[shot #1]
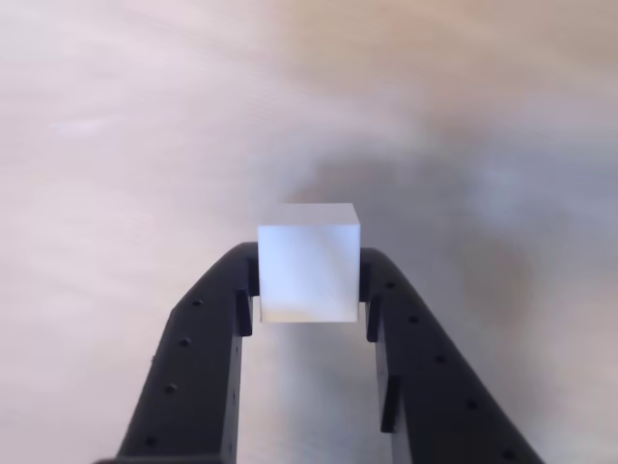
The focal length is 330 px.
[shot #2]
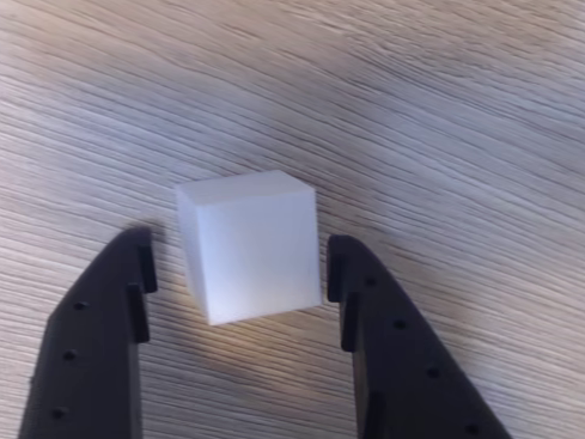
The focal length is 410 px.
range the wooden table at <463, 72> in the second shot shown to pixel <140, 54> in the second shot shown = 9 cm
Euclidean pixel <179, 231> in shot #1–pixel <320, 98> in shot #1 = 10 cm
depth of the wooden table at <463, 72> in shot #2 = 12 cm
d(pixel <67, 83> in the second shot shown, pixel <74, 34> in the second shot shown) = 1 cm
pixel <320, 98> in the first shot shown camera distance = 16 cm
